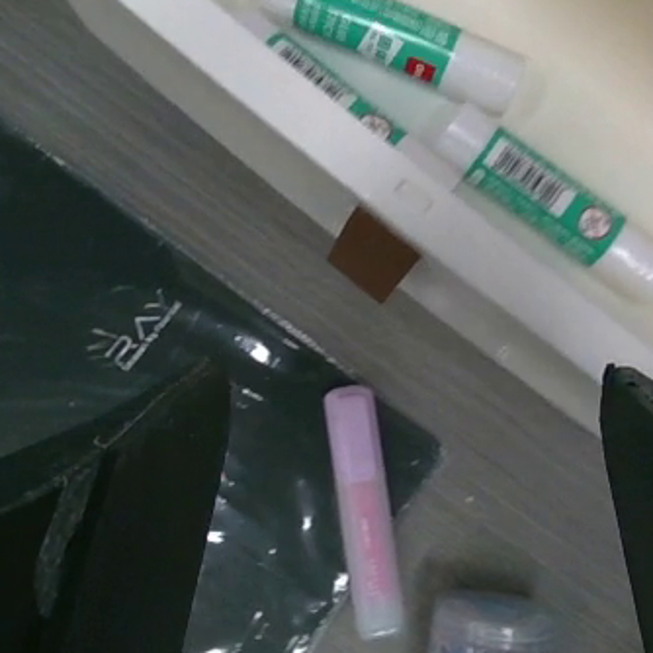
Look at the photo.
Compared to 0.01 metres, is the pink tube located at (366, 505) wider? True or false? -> True.
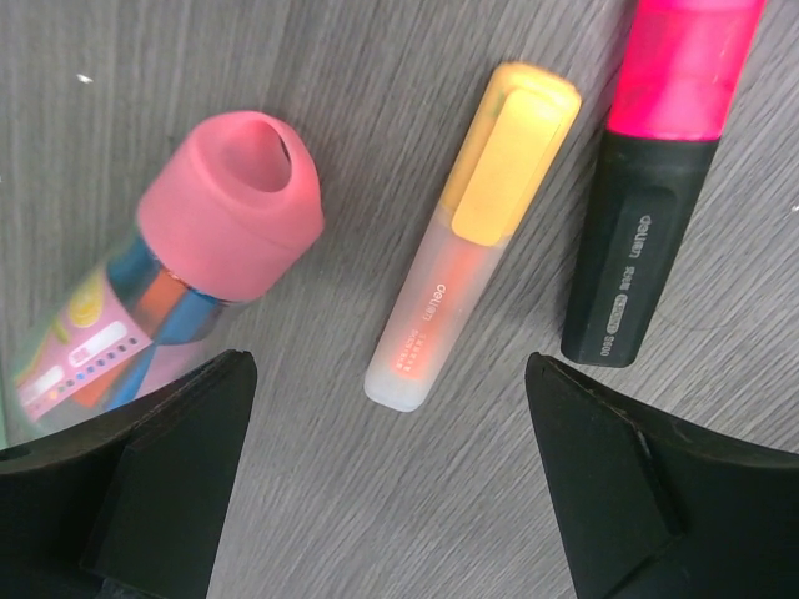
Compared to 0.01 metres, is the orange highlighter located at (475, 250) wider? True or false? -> True.
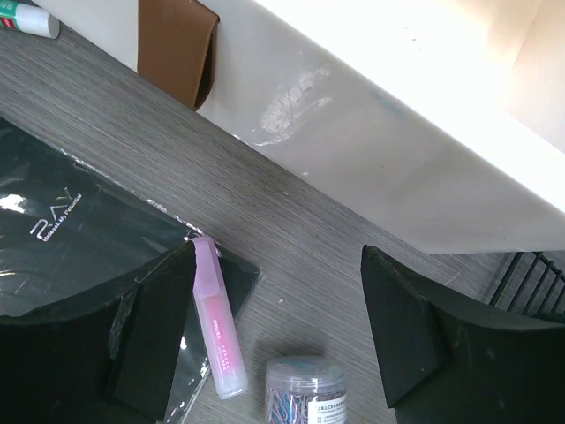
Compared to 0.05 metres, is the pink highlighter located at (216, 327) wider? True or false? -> False.
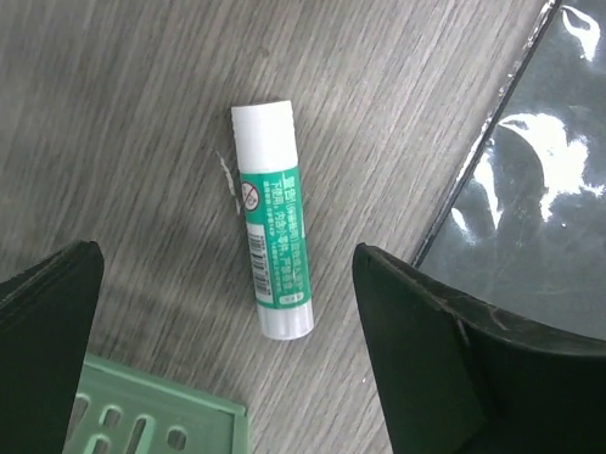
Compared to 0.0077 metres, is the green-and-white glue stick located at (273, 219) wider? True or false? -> True.
